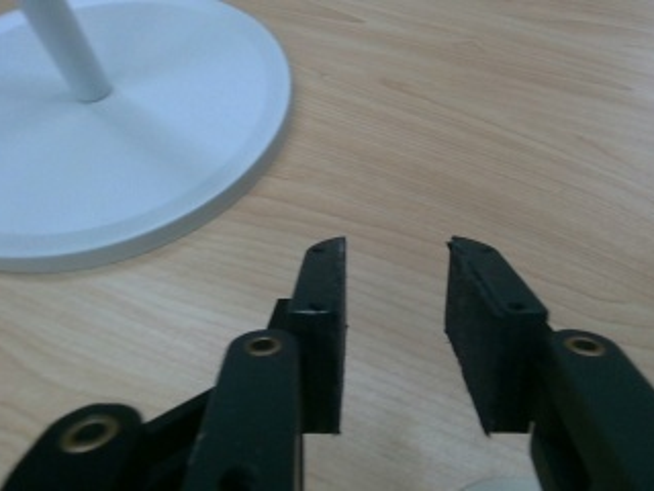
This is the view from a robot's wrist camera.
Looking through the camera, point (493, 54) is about 272 mm away.
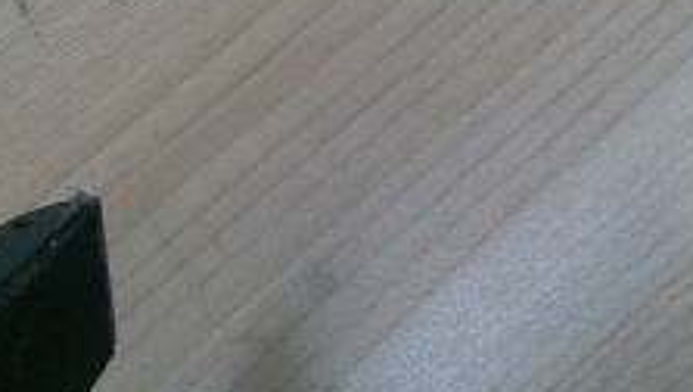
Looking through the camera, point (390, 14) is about 143 mm away.
